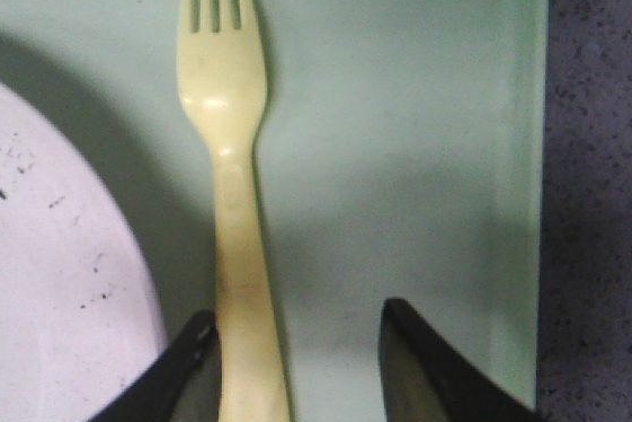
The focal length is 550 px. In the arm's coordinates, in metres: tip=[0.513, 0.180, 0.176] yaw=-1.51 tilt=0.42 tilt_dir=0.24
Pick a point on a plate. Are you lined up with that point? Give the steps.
Plate: at (49, 324)
Going straight down, the gripper lands at: (321, 311)
Error right in the picture ≈ -0.079 m
Error up in the picture ≈ -0.001 m
Picture right, in the arm's axes = (cos(yaw), sin(yaw)) = (cos(-1.51), sin(-1.51)) = (0.061, -0.998)
Picture up, in the arm's axes = (-sin(yaw), cos(yaw)) = (0.998, 0.061)
Move = error right × picture right + error up × picture up = -0.079 × (0.061, -0.998) + (-0.001) × (0.998, 0.061) = (-0.006, 0.079) m
New position = tip + move = (0.513, 0.180) + (-0.006, 0.079) = (0.507, 0.259) m
Length of the move = √((-0.006)² + 0.079²) = 0.079 m
Lined up (within 0.02 m)? 0.079 ≥ 0.02, so no
